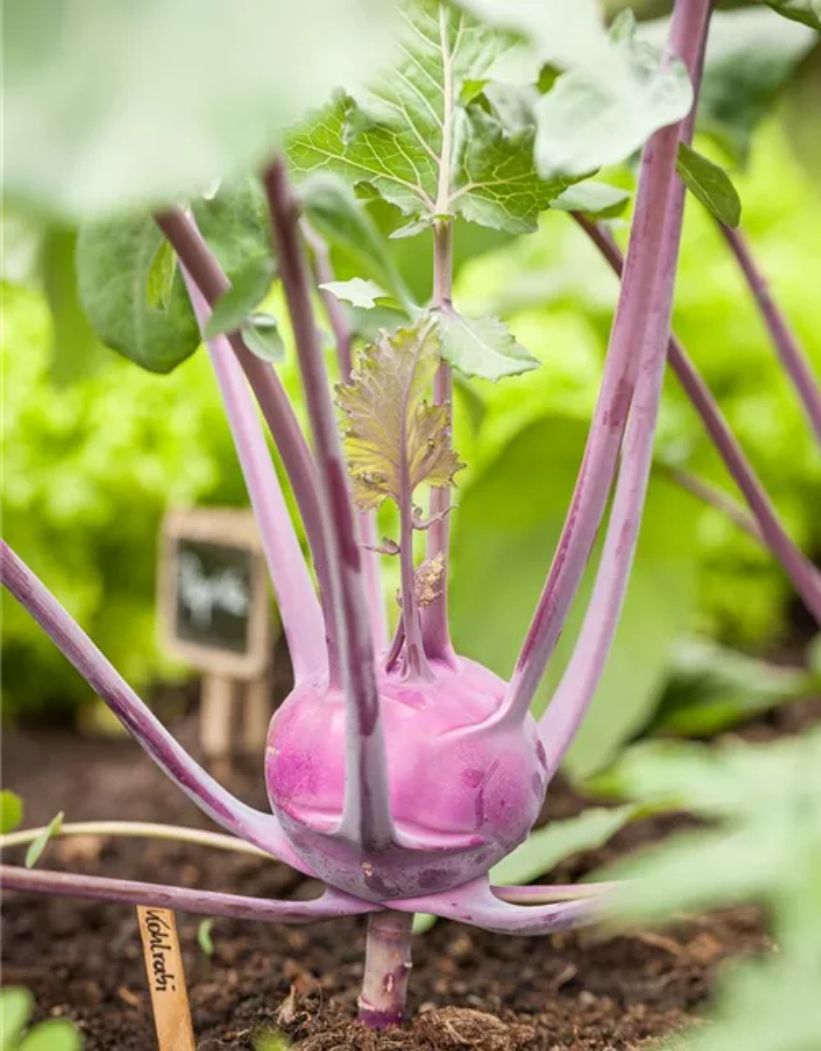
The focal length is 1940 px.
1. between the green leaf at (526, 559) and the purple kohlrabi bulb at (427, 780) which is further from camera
The green leaf
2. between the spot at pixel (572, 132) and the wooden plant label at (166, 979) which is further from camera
The wooden plant label at (166, 979)
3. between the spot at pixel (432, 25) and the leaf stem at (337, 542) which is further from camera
The spot at pixel (432, 25)
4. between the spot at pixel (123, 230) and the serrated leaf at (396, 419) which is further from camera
The spot at pixel (123, 230)
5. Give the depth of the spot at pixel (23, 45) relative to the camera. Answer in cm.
41.6 cm
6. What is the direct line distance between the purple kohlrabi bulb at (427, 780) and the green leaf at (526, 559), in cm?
38.9 cm
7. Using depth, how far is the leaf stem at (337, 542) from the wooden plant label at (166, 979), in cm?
18.1 cm
